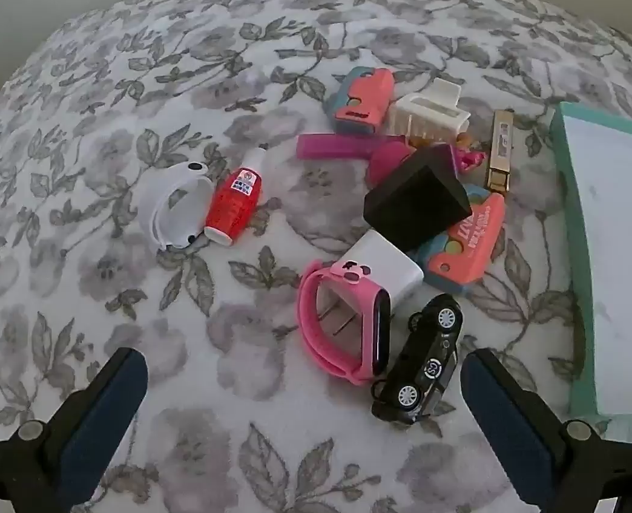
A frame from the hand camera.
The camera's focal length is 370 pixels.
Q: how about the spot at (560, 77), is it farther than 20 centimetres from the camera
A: Yes.
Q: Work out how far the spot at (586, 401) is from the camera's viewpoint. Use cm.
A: 15.4
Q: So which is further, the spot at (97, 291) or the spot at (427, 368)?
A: spot at (97, 291)
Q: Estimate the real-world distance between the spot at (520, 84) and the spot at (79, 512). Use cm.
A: 50.3
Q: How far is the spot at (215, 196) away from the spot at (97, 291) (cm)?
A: 12.0
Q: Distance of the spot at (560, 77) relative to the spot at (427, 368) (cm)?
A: 31.7
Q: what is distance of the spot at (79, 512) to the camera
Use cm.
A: 17.4
